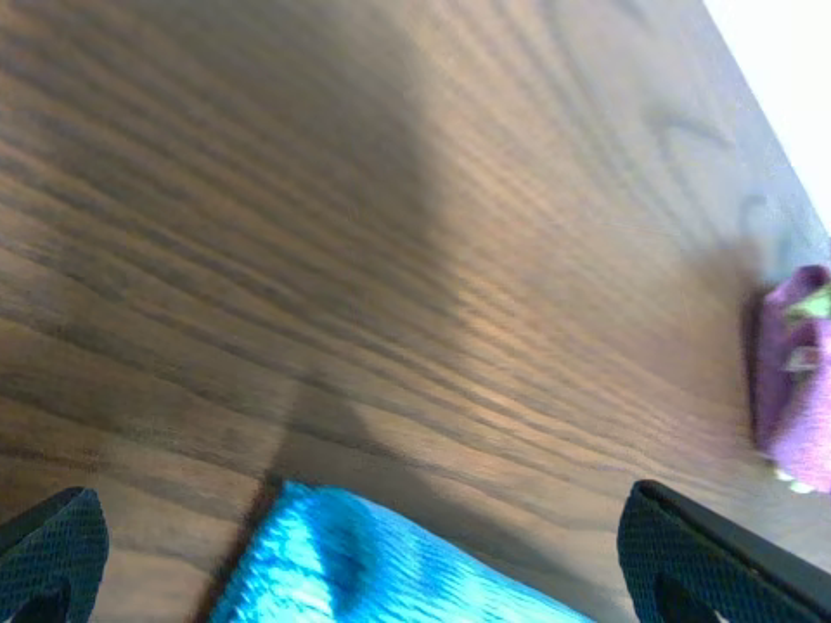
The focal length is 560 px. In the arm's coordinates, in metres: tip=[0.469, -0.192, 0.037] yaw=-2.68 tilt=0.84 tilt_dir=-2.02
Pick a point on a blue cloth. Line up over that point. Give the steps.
Blue cloth: pixel (341, 563)
Going straight down, the gripper lands at: (222, 462)
Error right in the picture: about 0.023 m
Error up in the picture: about -0.024 m
Picture right, in the arm's axes = (cos(yaw), sin(yaw)) = (cos(-2.68), sin(-2.68)) = (-0.895, -0.445)
Picture up, in the arm's axes = (-sin(yaw), cos(yaw)) = (0.445, -0.895)
Move = error right * picture right + error up * picture up = 0.023 * (-0.895, -0.445) + (-0.024) * (0.445, -0.895) = (-0.031, 0.011) m
Target = tip + move = (0.469, -0.192) + (-0.031, 0.011) = (0.438, -0.181) m
Length of the move = sqrt((-0.031)^2 + 0.011^2) = 0.033 m
Already lined up (within 0.02 m)? 0.033 >= 0.02, so no
